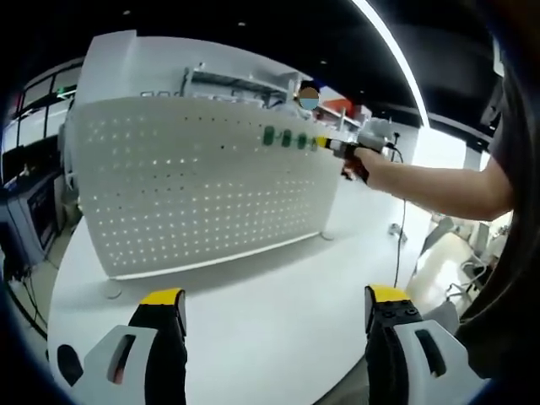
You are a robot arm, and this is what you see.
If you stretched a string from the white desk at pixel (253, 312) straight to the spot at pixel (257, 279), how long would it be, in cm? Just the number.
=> 9.9
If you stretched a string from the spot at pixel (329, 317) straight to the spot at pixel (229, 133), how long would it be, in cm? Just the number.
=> 43.2
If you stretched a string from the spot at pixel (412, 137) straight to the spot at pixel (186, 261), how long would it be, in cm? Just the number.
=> 581.9
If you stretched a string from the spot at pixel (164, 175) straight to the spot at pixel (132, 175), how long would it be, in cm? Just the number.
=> 6.2
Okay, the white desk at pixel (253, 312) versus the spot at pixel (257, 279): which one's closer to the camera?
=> white desk at pixel (253, 312)
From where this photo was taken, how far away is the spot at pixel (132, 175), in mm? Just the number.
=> 239
